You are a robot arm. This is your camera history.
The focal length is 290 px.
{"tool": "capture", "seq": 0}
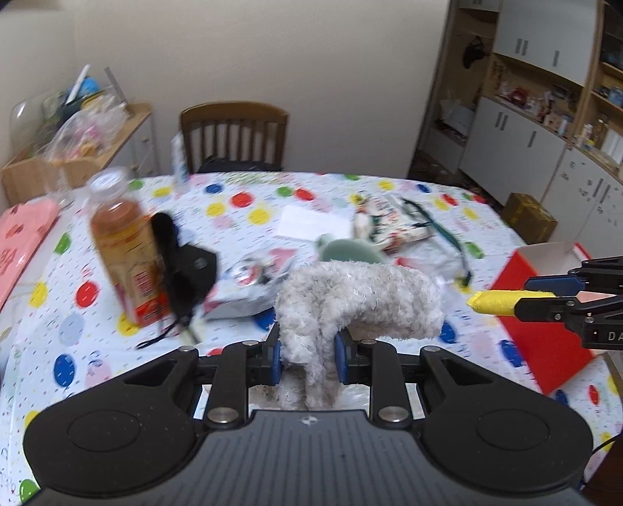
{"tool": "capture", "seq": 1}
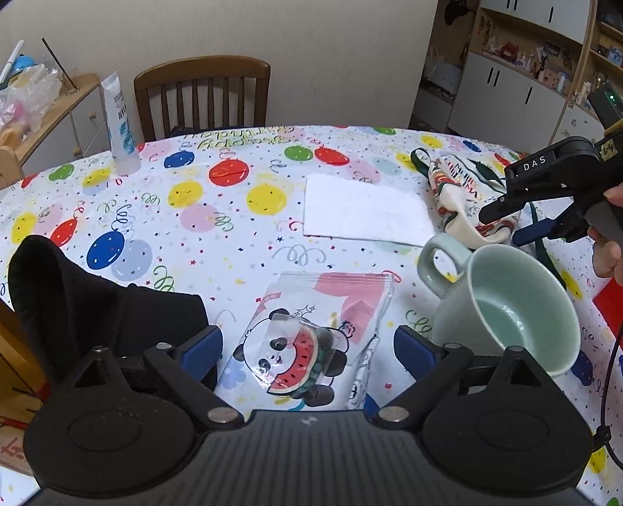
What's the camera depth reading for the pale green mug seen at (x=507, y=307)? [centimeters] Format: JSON {"result_cm": 17.2}
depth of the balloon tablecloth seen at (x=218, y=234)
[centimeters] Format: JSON {"result_cm": 23.9}
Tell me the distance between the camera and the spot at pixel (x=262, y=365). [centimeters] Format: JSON {"result_cm": 13.6}
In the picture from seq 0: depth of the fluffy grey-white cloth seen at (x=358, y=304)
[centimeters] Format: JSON {"result_cm": 13.5}
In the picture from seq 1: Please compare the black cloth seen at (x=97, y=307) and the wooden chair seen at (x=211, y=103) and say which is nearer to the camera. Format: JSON {"result": "black cloth"}
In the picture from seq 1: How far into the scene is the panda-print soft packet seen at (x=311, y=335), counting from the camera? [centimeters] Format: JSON {"result_cm": 14.7}
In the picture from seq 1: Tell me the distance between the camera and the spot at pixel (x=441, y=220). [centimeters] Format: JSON {"result_cm": 28.8}
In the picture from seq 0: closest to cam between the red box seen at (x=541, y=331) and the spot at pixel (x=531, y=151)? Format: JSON {"result": "red box seen at (x=541, y=331)"}
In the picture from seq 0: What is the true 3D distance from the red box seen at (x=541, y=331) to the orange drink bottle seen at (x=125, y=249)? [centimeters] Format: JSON {"result_cm": 53.1}
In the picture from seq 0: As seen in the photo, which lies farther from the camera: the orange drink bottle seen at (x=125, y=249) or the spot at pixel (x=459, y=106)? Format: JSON {"result": "spot at pixel (x=459, y=106)"}
